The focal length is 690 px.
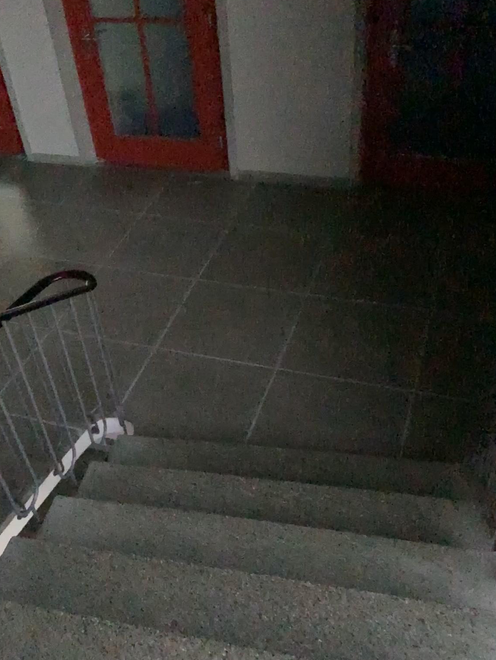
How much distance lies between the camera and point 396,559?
233 centimetres

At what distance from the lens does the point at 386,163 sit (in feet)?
16.5

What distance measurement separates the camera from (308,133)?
4.97m

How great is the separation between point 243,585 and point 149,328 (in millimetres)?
2175

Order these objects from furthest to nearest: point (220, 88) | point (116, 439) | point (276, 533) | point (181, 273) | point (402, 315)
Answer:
1. point (220, 88)
2. point (181, 273)
3. point (402, 315)
4. point (116, 439)
5. point (276, 533)

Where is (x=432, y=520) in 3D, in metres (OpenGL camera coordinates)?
(0.69, -0.72, -2.61)

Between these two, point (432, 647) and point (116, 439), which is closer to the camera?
point (432, 647)

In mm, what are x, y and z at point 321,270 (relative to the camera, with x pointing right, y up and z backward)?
(467, 379, -4425)

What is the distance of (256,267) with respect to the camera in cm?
450

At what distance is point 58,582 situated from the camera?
213 cm

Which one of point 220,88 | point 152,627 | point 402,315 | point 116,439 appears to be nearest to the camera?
point 152,627

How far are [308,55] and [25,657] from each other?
4.02m

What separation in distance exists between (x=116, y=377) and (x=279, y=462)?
1146mm

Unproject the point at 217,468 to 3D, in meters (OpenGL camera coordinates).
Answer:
(-0.13, -0.60, -3.00)

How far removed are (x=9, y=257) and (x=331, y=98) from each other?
246cm

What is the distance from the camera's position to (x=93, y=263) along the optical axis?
461cm

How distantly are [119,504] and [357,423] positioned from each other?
1.27 m

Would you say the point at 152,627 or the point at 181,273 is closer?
the point at 152,627

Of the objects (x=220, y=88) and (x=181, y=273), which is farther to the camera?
(x=220, y=88)

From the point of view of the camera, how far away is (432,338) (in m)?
3.87

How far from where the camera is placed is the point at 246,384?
3688 millimetres

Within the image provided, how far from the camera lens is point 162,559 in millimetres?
2267

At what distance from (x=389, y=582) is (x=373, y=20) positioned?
3.54m
